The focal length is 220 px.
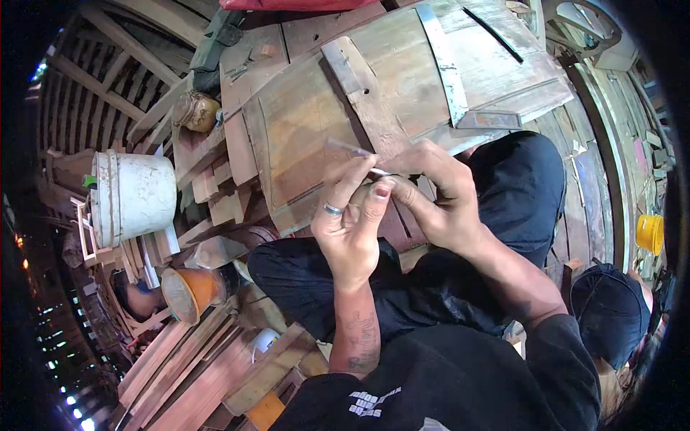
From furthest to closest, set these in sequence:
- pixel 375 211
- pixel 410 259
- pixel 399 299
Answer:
pixel 410 259 > pixel 399 299 > pixel 375 211

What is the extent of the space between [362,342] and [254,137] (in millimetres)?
396

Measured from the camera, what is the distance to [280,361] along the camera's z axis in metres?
0.454

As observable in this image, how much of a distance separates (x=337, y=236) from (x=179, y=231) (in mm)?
1611

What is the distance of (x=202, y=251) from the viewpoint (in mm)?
688

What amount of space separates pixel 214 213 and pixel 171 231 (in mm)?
405

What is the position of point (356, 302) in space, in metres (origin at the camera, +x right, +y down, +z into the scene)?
(0.018, 0.103, 0.265)

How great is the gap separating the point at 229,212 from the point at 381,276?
0.500m

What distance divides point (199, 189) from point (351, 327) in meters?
0.621

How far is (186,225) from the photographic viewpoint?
123.9cm

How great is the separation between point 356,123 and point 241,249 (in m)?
0.694

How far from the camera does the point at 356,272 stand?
231mm

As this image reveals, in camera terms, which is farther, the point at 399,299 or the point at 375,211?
the point at 399,299

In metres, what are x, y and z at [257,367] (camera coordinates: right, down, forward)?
(-0.203, 0.353, 0.416)

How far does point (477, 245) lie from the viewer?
0.210 metres

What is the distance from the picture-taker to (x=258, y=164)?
378 millimetres

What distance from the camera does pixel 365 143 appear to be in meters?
0.283

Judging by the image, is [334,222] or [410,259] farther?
[410,259]

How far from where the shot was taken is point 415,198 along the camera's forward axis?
0.202 m

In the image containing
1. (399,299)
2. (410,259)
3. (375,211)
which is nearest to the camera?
(375,211)

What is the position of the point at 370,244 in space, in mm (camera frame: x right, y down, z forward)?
(28, 24, 216)

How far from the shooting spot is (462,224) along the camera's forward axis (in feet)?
0.636
